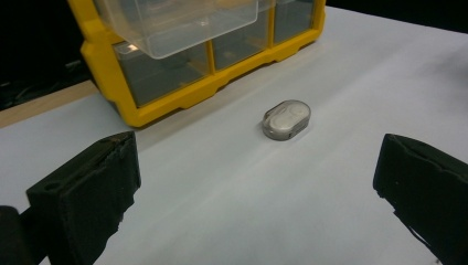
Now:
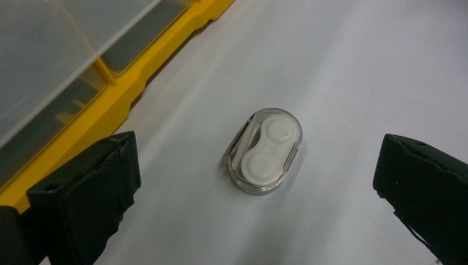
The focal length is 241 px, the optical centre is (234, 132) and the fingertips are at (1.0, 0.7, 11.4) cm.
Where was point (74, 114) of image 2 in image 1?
[188, 83]
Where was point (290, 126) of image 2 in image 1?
[304, 109]
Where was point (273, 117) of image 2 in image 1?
[295, 104]
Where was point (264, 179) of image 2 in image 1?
[281, 127]
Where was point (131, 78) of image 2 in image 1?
[222, 74]
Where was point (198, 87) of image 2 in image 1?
[257, 90]
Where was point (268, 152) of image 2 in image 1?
[287, 117]
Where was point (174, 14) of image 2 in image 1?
[255, 51]
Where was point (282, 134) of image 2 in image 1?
[298, 111]
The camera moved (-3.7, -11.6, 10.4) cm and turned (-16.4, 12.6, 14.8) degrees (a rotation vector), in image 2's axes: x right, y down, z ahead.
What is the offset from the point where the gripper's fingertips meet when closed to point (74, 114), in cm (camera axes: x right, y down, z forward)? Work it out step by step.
Same point in image 1: (188, 83)
Lens distortion: small
Corrected for the turn = (188, 83) rotated by (16.4, -12.6, -14.8) degrees = (98, 22)
Shift in y = 22 - 114 = -92 px
Pixels from centre = 22 - 132 = -110 px
Depth = (focal length × move down - pixels from centre × move ahead) / shift = (241 × (-11.6) - (-110) × 10.4) / (-92) = (-2795.6 - (-1144)) / (-92) = -1651.6 / (-92) = 18.0 cm
Right of the camera ≈ -12.1 cm
Down from the camera ≈ -1.4 cm
From the fingertips = (right, down, depth) - fingertips = (-12.1, -1.4, 18.0) - (1.0, 0.7, 11.4) = (-13.1, -2.1, 6.6) cm
Would closing now pinch that exact spot? no
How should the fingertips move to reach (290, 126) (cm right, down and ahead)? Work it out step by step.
Same point in image 1: (304, 109)
Lens distortion: small
Corrected for the turn = (304, 109) rotated by (16.4, -12.6, -14.8) degrees = (235, 27)
Shift in y = 27 - 126 = -99 px
Pixels from centre = 27 - 132 = -105 px
Depth = (focal length × move down - pixels from centre × move ahead) / shift = (241 × (-11.6) - (-105) × 10.4) / (-99) = (-2795.6 - (-1092)) / (-99) = -1703.6 / (-99) = 17.2 cm
Right of the camera = (x - centre x) × depth / focal length = (290 - 234) × 17.2 / 241 = 4.0 cm
Down from the camera = (y - centre y) × depth / focal length = (126 - 132) × 17.2 / 241 = -0.4 cm
From the fingertips = (right, down, depth) - fingertips = (4.0, -0.4, 17.2) - (1.0, 0.7, 11.4) = (3.0, -1.1, 5.8) cm
Would closing now pinch that exact spot? no
